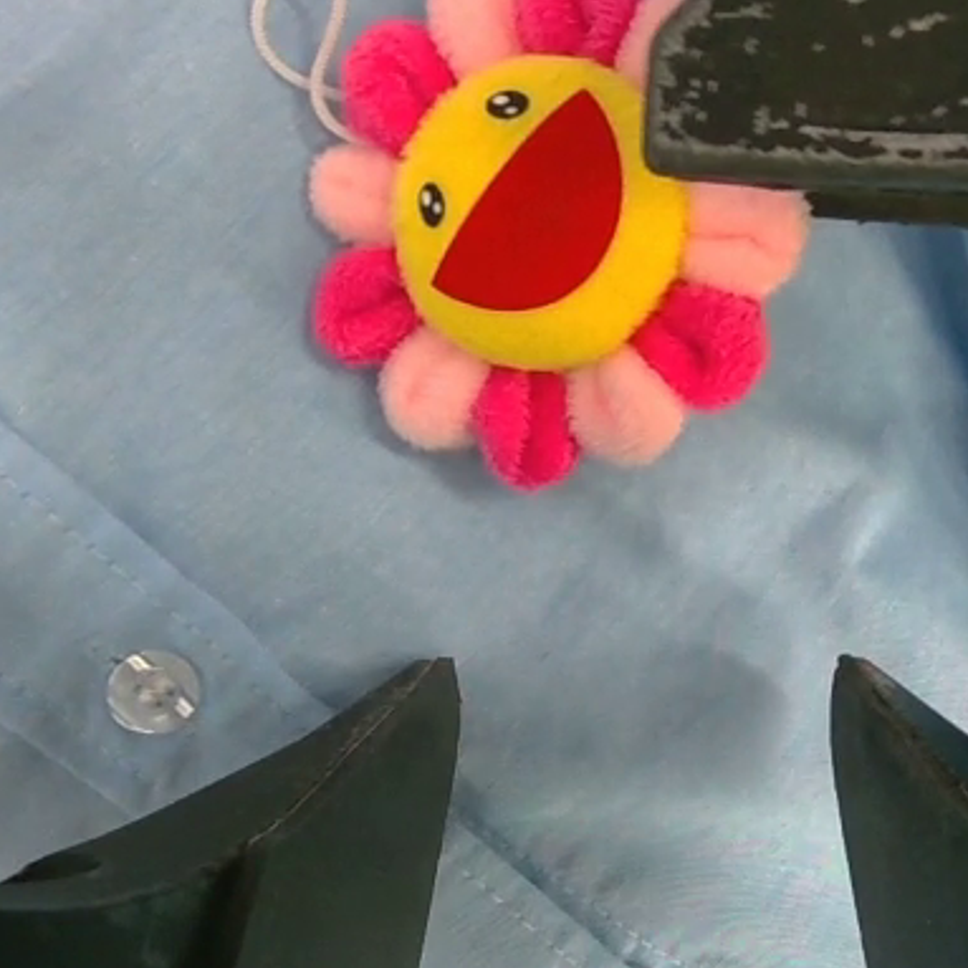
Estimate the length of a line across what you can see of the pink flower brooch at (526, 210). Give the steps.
Physical size ≈ 6.7 cm
Endpoints: (423, 24), (662, 452)
Apparent size = √((662 − 423)² + (452 − 24)²) = 490 px
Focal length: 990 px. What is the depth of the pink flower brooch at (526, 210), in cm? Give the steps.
Depth = focal length × physical size / apparent size = 990 × 6.7 / 490 = 13.5 cm
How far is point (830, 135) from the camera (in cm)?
8.1
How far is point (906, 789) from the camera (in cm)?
10.4
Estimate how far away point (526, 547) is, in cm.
15.3
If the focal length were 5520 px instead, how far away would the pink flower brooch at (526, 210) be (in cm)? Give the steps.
Depth = focal length × physical size / apparent size = 5520 × 6.7 / 490 = 75.5 cm
